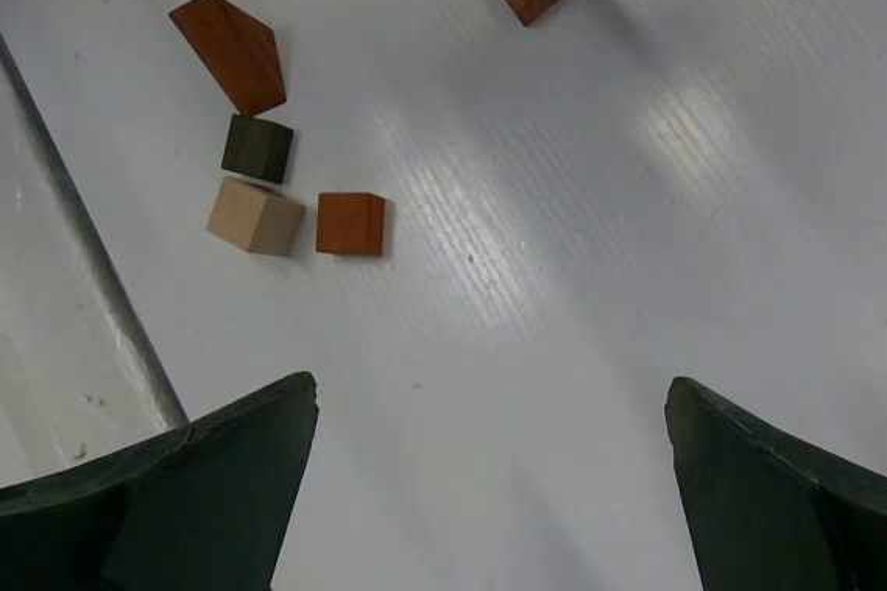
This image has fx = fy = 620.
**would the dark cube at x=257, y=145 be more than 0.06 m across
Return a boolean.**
False

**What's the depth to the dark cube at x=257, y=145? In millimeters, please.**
Roughly 315 mm

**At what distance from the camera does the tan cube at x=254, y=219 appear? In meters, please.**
Roughly 0.296 m

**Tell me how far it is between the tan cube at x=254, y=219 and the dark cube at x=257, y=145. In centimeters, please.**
Roughly 4.6 cm

